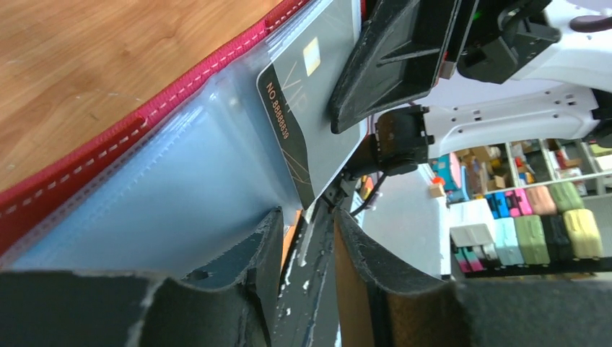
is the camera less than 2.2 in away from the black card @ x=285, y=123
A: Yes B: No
B
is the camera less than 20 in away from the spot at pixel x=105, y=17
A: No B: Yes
B
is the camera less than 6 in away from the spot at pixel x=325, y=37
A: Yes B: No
A
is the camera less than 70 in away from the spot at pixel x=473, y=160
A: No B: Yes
A
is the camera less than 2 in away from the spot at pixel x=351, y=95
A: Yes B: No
B
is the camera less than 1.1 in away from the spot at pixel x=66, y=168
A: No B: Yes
A
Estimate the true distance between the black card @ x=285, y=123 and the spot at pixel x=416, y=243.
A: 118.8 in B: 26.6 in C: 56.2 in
B
